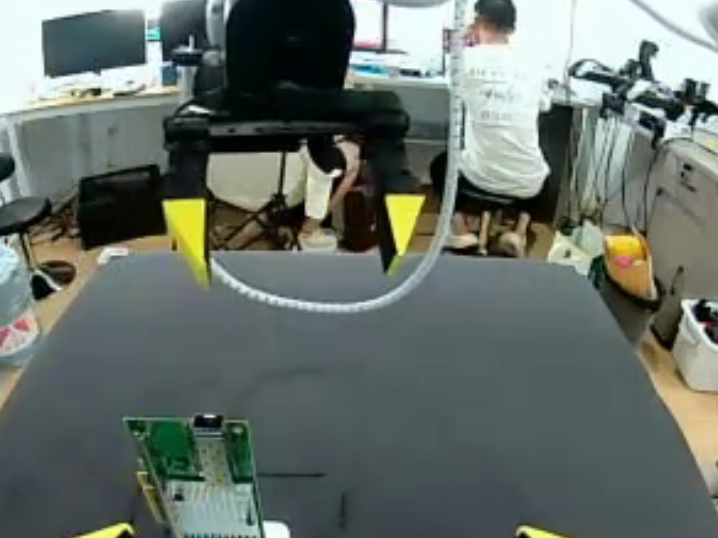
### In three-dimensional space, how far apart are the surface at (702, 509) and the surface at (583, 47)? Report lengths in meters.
2.863 m

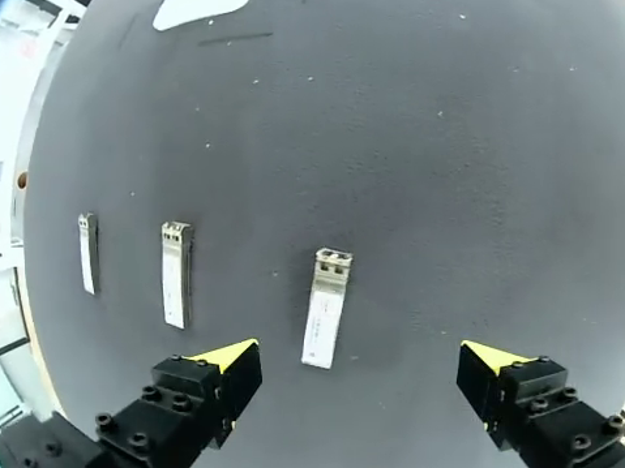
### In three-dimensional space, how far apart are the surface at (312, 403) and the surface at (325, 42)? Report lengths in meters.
0.193 m

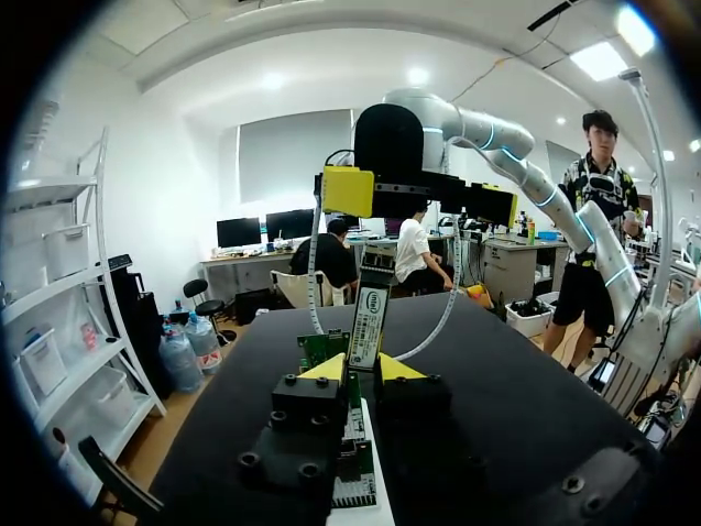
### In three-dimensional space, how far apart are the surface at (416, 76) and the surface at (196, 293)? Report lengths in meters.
3.347 m

